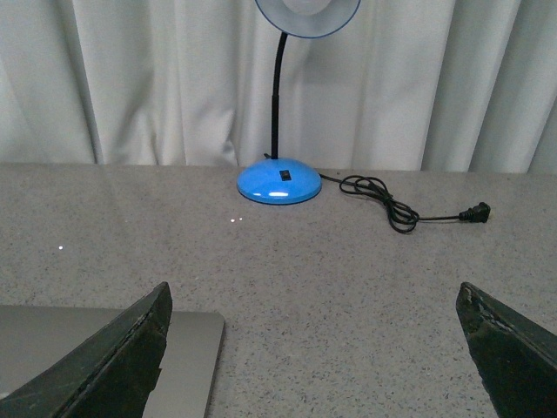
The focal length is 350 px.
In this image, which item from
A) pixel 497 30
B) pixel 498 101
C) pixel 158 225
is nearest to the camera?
pixel 158 225

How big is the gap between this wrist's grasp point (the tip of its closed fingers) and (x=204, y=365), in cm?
22.3

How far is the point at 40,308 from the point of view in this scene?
1.116ft

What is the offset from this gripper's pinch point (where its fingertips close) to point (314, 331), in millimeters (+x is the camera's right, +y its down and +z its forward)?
(26, 89, 227)

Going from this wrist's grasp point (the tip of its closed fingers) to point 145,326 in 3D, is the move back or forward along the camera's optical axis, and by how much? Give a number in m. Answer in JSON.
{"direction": "back", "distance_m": 0.021}

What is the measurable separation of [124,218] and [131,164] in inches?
8.12

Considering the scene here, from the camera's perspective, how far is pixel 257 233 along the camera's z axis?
0.468 m

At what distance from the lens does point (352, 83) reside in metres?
0.584

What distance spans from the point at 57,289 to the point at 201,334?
186 mm

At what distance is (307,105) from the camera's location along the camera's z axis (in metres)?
0.597

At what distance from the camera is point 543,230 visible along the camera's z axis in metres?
0.481

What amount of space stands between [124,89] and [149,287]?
0.388 m

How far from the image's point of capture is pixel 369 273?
1.307ft

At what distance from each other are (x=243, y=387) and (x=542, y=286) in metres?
0.346

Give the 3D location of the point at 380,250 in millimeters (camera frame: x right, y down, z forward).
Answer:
(129, 47, 437)

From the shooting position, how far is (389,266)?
0.411 metres

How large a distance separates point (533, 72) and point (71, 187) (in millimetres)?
799

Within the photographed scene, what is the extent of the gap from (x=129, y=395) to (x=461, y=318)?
8.6 centimetres

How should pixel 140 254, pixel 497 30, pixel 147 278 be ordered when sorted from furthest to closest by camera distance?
pixel 497 30
pixel 140 254
pixel 147 278

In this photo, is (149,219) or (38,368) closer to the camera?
(38,368)

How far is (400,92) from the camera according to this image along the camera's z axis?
1.939ft

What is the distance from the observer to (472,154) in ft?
2.120

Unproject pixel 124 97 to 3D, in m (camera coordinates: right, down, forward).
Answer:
(-0.271, -0.202, 0.604)

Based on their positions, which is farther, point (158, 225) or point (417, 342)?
point (158, 225)

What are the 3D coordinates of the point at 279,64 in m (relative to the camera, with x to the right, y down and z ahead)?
(0.002, -0.227, 0.529)

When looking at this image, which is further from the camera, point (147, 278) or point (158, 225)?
point (158, 225)

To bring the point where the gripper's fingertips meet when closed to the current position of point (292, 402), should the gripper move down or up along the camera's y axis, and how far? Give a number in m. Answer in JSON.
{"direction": "down", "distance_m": 0.124}
